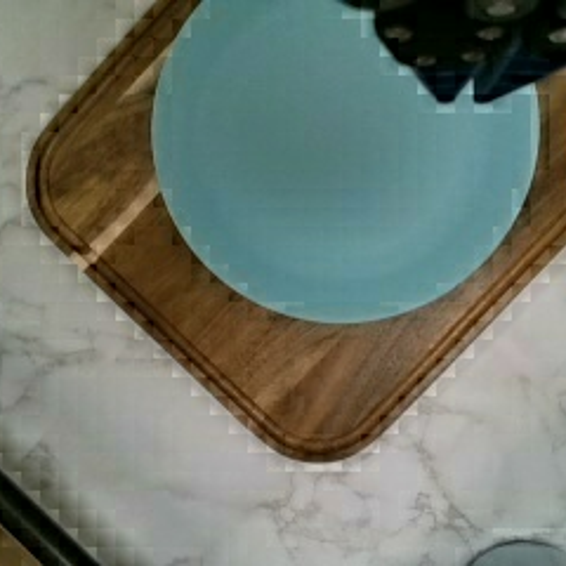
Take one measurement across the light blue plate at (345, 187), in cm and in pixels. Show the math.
Physical span ≈ 24.4 cm
Edge pixels: (159, 89), (496, 243)
Span in pixels = √((496 - 159)² + (243 - 89)²) = 371 px
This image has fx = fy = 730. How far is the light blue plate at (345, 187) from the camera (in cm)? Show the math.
Distance from the camera = focal length · physical span / span in pixels = 730 · 24.4 / 371 = 48.0 cm
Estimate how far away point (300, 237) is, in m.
0.489
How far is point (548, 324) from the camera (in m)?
0.498
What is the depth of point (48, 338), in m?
0.522
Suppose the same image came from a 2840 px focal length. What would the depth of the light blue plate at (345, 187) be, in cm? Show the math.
Distance from the camera = focal length · physical span / span in pixels = 2840 · 24.4 / 371 = 186.8 cm
